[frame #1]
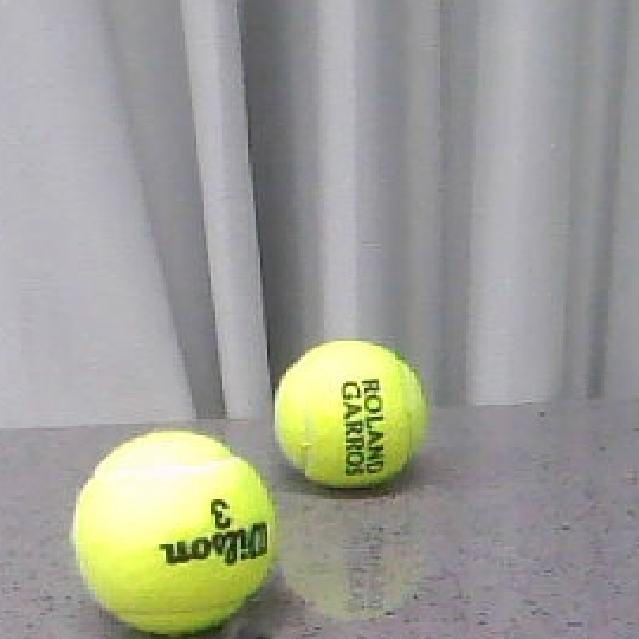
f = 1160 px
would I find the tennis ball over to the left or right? Left
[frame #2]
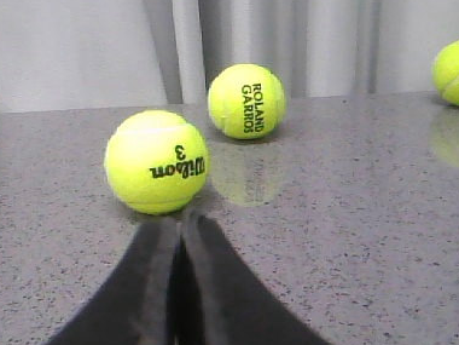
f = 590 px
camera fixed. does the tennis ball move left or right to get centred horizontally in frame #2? Right
